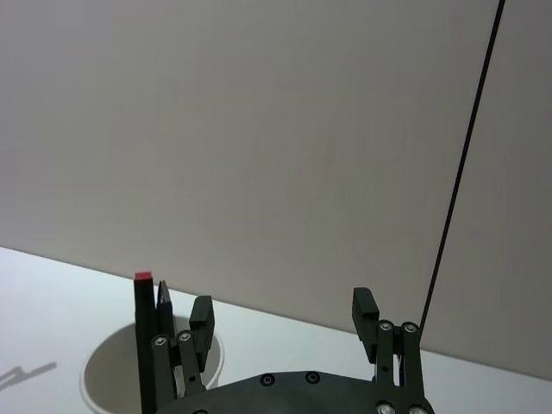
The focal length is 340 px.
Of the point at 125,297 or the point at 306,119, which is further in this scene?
the point at 125,297

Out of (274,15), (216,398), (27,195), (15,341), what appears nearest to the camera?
(216,398)

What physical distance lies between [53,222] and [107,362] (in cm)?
36.2

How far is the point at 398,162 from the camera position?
0.330 m

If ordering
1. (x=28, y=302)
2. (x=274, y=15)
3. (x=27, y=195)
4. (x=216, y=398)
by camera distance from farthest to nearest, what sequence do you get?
(x=27, y=195)
(x=28, y=302)
(x=274, y=15)
(x=216, y=398)

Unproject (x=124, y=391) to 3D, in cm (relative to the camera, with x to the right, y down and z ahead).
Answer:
(-10.5, 12.9, 23.7)

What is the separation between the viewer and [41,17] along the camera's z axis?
395mm

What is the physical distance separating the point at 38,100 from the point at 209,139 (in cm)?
24.8

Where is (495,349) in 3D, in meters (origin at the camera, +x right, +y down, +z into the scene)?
(0.243, 0.156, 0.369)

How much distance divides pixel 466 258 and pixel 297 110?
228mm

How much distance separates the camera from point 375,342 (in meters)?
0.140

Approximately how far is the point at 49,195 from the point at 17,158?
69 mm

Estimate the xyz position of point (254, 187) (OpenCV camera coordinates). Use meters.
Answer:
(-0.021, -0.022, 0.388)

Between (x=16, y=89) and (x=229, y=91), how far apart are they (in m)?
0.306

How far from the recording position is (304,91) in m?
0.334

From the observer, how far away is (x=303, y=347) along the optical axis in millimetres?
398

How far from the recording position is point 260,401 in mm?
90

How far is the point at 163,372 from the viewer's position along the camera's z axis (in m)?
0.122

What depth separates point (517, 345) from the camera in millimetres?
360

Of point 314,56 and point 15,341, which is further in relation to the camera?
point 15,341

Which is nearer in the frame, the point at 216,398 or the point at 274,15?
the point at 216,398

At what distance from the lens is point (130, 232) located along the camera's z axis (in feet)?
1.541

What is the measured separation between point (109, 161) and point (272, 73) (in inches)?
9.65
